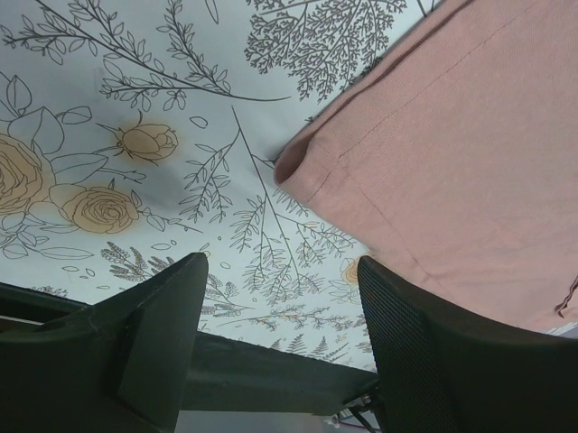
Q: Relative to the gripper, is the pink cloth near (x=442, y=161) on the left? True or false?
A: false
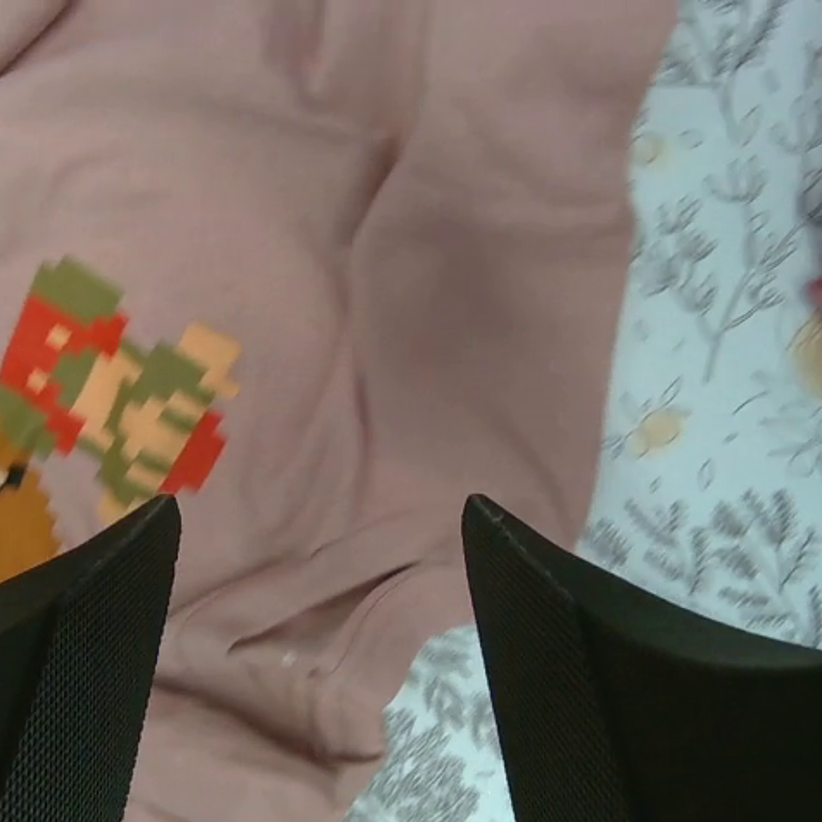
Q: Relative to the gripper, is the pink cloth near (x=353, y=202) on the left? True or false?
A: false
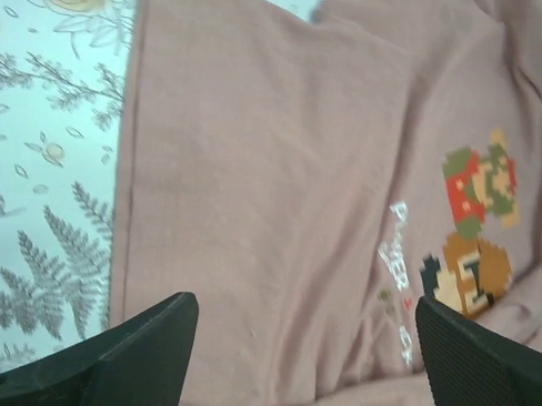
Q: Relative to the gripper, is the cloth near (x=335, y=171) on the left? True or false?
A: false
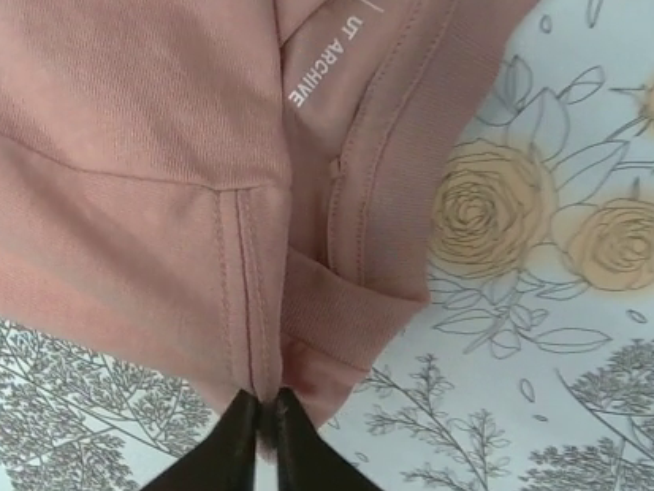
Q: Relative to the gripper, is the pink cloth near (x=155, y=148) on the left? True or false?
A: true
